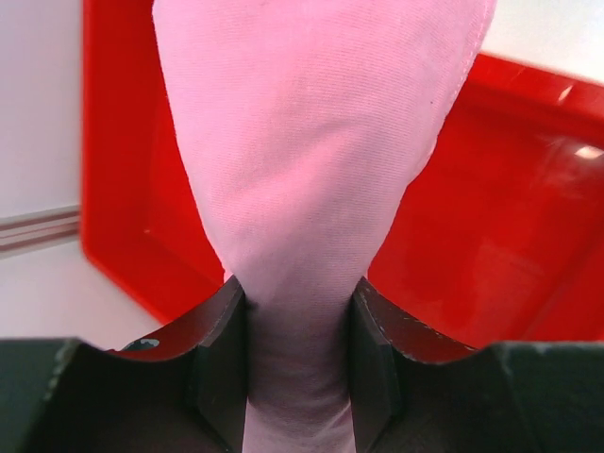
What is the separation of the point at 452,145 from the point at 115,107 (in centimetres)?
31.4

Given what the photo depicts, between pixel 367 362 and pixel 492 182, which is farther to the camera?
pixel 492 182

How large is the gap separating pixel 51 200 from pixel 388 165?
432mm

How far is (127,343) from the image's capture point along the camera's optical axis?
35.1cm

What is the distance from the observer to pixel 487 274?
0.807 ft

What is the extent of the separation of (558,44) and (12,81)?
0.405 m

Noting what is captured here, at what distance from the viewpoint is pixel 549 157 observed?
213 millimetres

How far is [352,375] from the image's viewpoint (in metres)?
0.116

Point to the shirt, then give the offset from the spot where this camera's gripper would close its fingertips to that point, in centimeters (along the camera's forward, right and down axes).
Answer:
(311,142), offset (-6.2, 0.3, -4.0)

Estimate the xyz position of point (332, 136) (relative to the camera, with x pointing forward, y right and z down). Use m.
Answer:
(0.087, 0.007, -0.024)

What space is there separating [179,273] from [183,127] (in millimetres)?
344

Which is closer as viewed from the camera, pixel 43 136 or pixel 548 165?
pixel 548 165

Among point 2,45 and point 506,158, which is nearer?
point 506,158

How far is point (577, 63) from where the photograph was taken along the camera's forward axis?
20.1 cm

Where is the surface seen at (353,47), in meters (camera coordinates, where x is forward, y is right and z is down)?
(0.079, 0.011, -0.041)

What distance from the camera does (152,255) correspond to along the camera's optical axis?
1.423ft

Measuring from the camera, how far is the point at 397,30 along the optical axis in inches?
3.11

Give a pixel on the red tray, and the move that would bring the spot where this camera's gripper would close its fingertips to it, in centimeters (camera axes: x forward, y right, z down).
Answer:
[500,236], offset (8.7, 12.8, -1.8)

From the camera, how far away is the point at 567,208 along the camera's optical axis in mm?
214
